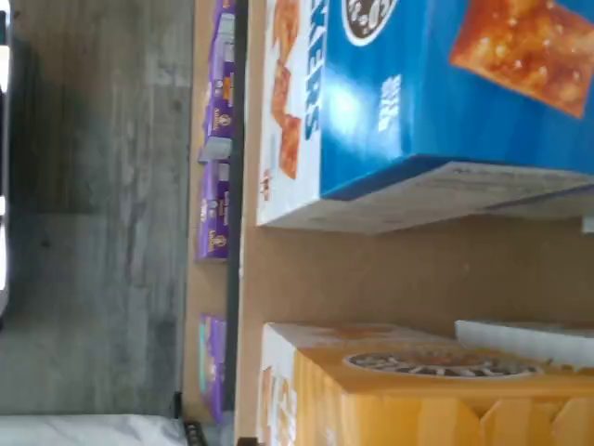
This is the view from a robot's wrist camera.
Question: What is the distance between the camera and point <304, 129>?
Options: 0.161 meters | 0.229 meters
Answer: 0.229 meters

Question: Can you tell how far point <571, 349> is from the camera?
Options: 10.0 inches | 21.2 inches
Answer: 10.0 inches

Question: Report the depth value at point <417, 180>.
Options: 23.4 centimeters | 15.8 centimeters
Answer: 15.8 centimeters

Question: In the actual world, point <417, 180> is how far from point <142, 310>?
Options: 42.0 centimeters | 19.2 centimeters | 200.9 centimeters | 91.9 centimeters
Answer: 91.9 centimeters

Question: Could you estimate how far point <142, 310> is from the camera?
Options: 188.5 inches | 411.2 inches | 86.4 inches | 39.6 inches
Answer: 39.6 inches

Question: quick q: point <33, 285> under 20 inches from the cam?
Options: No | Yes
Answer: No

